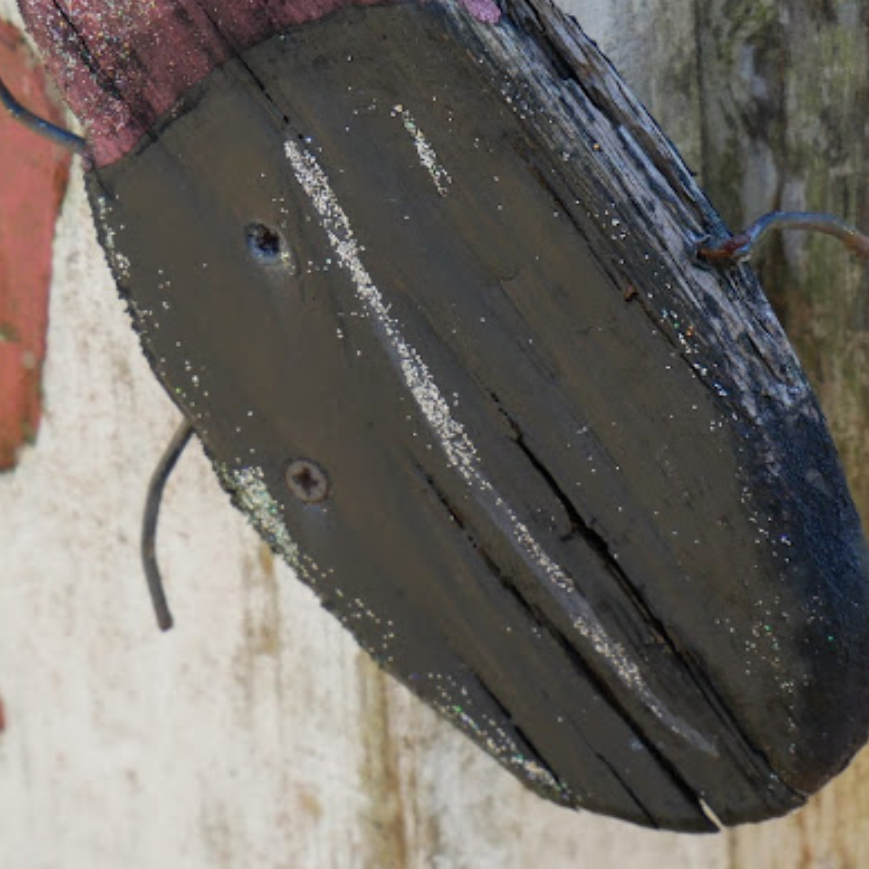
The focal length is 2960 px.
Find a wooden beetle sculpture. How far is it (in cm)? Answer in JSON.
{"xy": [412, 249], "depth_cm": 47.8}
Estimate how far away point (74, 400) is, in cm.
59.0
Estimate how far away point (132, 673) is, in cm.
59.8
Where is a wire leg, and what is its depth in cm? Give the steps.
Location: (155, 521)
Opposite edges: (161, 631), (184, 421)
Size in the image = √((184 − 161)² + (631 − 421)²) = 211 px
Real size ≈ 3.8 cm
Depth = focal length × real size ÷ size in the image = 2960 × 3.8 ÷ 211 = 53.3 cm
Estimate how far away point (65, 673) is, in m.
0.612
